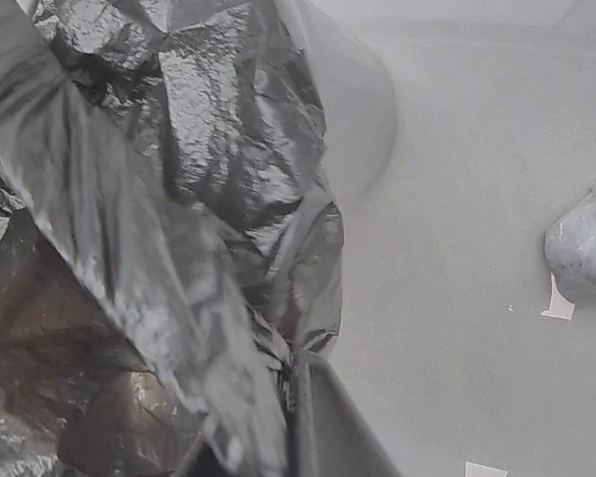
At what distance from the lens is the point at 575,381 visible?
1.093ft

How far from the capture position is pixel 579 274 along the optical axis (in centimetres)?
26.8

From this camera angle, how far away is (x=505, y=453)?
386 mm

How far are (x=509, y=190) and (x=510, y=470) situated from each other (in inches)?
12.41

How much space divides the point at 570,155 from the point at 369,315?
0.794 feet

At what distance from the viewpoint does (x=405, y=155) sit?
346 millimetres

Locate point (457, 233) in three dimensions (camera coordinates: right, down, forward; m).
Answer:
(0.144, -0.002, 0.346)

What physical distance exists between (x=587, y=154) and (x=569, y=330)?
6.28 inches

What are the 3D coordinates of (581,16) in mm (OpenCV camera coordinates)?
(234, -168, 244)

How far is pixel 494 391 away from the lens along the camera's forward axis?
372 millimetres

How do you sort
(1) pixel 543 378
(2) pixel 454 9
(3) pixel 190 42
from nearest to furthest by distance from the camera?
(3) pixel 190 42
(2) pixel 454 9
(1) pixel 543 378

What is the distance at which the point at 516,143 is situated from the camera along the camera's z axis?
0.987 ft

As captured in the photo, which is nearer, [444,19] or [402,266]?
[444,19]

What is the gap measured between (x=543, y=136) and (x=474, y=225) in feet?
0.320

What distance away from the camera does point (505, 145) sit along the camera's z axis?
0.305 metres

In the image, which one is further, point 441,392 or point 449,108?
point 441,392

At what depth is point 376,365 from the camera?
42.3 centimetres

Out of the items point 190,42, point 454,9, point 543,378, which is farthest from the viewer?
point 543,378

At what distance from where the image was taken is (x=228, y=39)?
0.297 ft

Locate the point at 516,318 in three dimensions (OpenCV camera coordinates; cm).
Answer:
(20.1, 8.0, 34.3)

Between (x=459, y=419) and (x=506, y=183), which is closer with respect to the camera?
(x=506, y=183)

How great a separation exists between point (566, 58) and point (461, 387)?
32.4 cm
